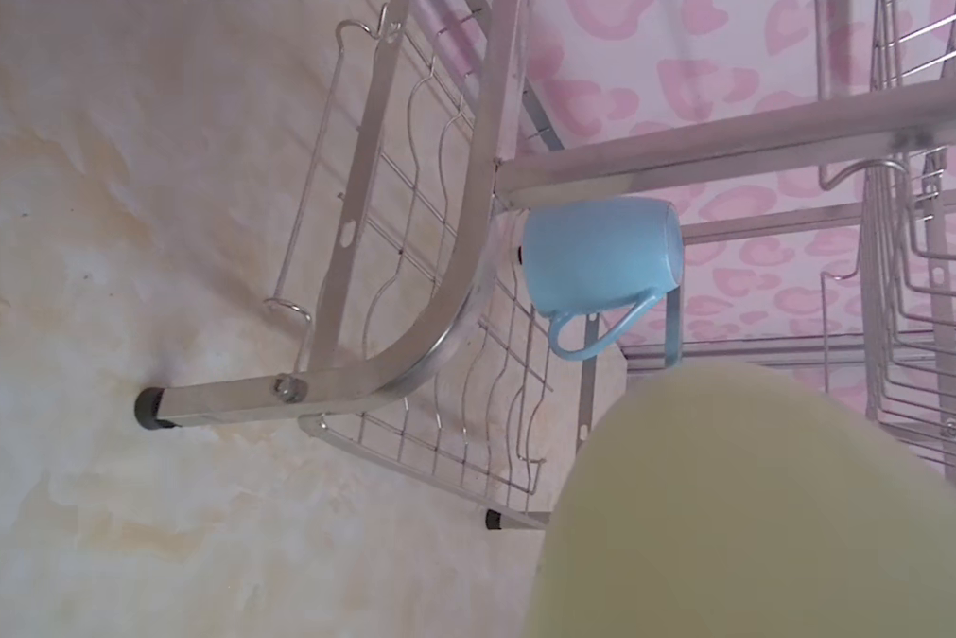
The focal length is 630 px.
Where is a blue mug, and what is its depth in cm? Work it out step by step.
Location: (599, 251)
Edge pixels: (526, 276), (681, 282)
Apparent size = sqrt((681 - 526)^2 + (282 - 276)^2) = 155 px
Physical size: about 11.1 cm
Distance = focal length * physical size / apparent size = 630 * 11.1 / 155 = 45.1 cm
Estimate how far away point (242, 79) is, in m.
0.307
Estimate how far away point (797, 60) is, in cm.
49.0
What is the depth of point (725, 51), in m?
0.490
